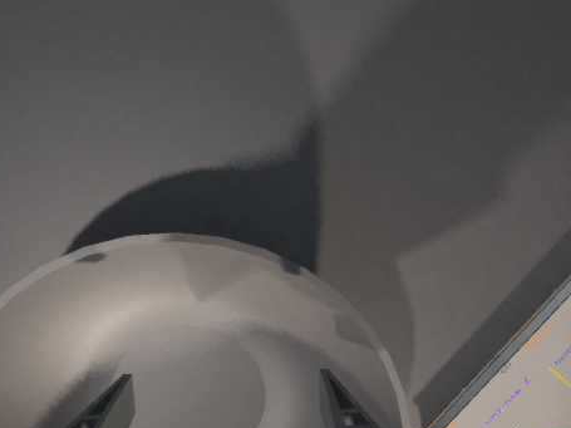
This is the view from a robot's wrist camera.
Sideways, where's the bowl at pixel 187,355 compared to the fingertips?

That's 2.2 centimetres to the left.

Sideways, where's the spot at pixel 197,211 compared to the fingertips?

That's 1.6 centimetres to the left.

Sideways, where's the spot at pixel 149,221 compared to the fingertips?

That's 3.7 centimetres to the left.

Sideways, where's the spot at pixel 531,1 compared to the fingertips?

That's 12.9 centimetres to the right.

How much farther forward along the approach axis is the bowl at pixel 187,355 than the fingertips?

5.7 centimetres along the approach axis.

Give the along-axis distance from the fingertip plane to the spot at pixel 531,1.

7.2 centimetres or so.

